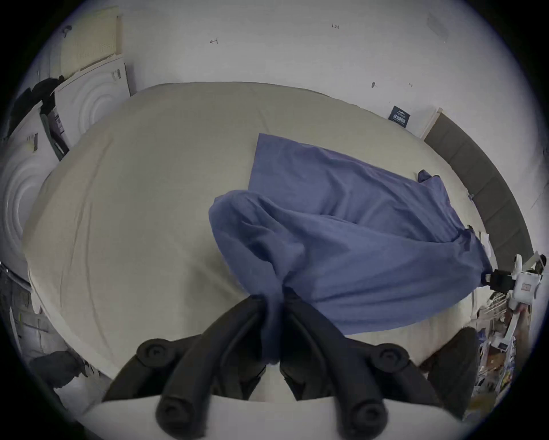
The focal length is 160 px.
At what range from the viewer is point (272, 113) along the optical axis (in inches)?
15.53

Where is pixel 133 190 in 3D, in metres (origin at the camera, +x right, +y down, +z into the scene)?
(-0.232, -0.049, 0.198)

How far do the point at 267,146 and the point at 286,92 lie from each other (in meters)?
0.57

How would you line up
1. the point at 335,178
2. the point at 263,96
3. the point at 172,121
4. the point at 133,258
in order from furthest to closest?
the point at 263,96, the point at 172,121, the point at 335,178, the point at 133,258

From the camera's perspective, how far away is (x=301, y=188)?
0.23 metres

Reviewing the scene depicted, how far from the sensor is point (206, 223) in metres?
0.20

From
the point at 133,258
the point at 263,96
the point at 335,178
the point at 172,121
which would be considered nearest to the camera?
the point at 133,258

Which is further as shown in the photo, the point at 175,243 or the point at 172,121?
the point at 172,121

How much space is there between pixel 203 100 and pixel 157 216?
47.7 centimetres

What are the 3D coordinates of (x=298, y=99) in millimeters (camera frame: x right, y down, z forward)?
(99, -501, 547)

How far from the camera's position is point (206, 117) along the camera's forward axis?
34.2 cm

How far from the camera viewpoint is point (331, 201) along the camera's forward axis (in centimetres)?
22.5

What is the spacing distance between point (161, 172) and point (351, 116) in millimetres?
717

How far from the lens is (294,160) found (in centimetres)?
26.7

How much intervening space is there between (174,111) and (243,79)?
61.1 cm

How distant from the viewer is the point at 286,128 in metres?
0.35

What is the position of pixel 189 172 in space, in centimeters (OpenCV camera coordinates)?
(-13.7, -7.7, 23.1)

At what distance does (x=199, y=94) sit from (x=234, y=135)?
420 millimetres

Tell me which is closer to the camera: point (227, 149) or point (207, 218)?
point (207, 218)

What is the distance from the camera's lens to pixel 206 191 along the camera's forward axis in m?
0.22

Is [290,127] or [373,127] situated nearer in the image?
[290,127]

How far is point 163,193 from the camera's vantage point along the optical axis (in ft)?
0.67

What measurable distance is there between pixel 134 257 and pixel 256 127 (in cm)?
34.8
